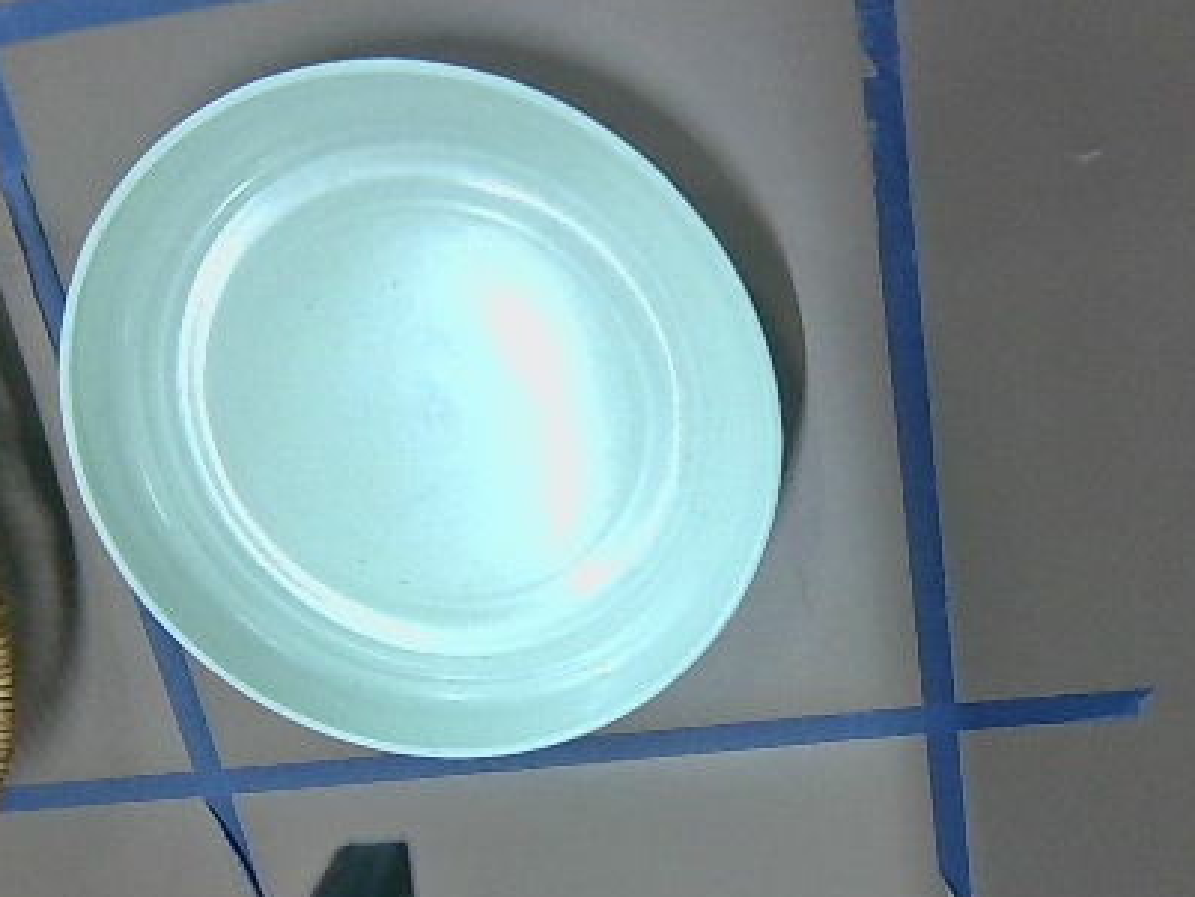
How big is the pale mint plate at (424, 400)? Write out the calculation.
Real size ≈ 19.5 cm
Edges: (157, 143), (681, 668)
Apparent size = √((681 − 157)² + (668 − 143)²) = 742 px
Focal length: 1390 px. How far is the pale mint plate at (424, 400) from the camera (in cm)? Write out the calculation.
Depth = focal length × real size ÷ apparent size = 1390 × 19.5 ÷ 742 = 36.5 cm
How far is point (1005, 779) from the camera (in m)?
0.43
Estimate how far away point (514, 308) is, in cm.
37.8
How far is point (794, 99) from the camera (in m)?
0.36
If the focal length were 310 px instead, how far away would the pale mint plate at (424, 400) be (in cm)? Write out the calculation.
Depth = focal length × real size ÷ apparent size = 310 × 19.5 ÷ 742 = 8.1 cm
